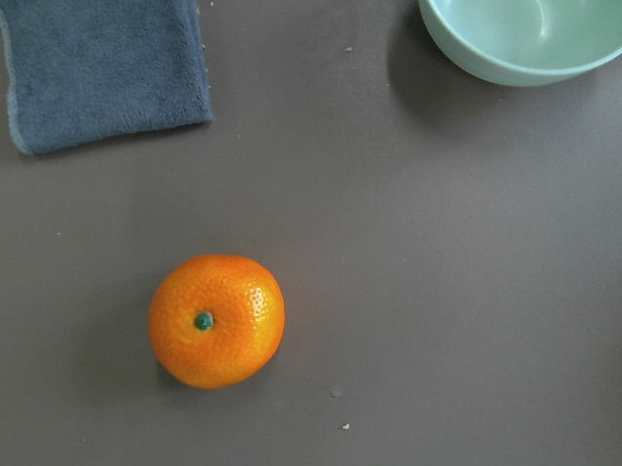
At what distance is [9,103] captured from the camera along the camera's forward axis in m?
0.285

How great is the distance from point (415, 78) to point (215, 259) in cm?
17.6

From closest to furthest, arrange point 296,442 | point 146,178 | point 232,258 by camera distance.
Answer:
point 232,258 → point 296,442 → point 146,178

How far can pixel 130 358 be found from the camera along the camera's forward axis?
276mm

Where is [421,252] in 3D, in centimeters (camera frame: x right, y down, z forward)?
(6.9, 1.2, 28.3)

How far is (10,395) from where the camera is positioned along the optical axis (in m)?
0.274

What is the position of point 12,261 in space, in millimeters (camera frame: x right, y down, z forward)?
(-188, 18, 285)

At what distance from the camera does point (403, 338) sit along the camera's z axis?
0.908ft

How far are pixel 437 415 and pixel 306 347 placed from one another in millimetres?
88

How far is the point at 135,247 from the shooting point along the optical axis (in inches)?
11.23

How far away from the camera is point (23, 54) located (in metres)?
0.293

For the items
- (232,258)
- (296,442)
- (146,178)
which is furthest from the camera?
(146,178)

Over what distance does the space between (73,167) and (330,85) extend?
0.574 ft

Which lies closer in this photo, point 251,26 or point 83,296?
point 83,296

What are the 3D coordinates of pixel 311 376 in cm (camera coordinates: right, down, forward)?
(0.0, 8.7, 27.4)

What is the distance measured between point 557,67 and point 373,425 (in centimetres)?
24.1

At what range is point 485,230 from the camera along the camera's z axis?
0.285 m

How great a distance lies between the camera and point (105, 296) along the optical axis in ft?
0.923

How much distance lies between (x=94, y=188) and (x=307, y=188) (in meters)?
0.136

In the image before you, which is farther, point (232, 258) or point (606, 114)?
point (606, 114)

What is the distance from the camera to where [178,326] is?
0.224 meters

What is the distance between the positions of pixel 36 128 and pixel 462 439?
1.054 feet

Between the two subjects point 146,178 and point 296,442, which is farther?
point 146,178
